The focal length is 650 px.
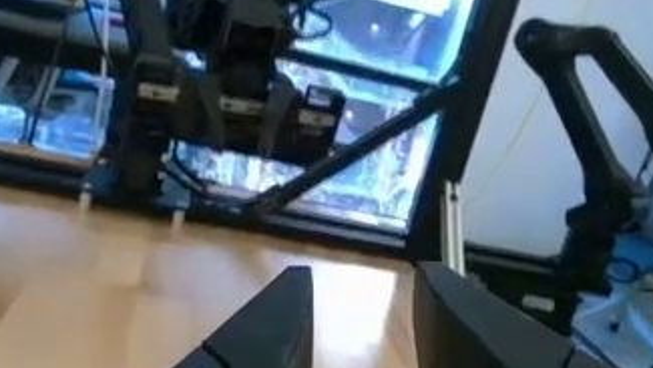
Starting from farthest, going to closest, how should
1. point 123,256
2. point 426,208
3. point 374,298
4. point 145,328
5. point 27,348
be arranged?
1. point 426,208
2. point 374,298
3. point 123,256
4. point 145,328
5. point 27,348

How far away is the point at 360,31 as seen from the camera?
3521 mm

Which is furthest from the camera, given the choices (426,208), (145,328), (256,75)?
(426,208)

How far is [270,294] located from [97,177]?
2.326 ft

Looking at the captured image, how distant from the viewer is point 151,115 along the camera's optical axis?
565mm

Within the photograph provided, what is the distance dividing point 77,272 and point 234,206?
0.842 ft

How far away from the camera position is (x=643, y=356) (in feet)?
10.03

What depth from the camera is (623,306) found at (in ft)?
10.78

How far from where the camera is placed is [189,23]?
0.66m

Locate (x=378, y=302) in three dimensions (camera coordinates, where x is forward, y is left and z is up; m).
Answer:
(0.702, -0.054, -0.126)

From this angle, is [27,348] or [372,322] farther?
[372,322]

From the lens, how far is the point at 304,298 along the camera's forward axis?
8.9cm

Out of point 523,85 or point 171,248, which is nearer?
point 171,248

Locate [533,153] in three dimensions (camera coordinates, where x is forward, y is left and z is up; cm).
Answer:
(345.6, -107.1, 15.8)

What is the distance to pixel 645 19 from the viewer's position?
10.238 feet

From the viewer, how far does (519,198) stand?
3.53 metres

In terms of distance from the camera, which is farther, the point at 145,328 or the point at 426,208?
the point at 426,208

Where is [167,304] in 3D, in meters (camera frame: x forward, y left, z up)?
(0.567, 0.141, -0.106)

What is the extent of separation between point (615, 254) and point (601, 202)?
0.10 meters

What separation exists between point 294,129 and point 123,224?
0.26 metres

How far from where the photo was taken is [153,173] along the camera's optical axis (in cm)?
75.4

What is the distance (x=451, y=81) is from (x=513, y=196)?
9.382ft

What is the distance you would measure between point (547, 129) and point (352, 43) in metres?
1.12
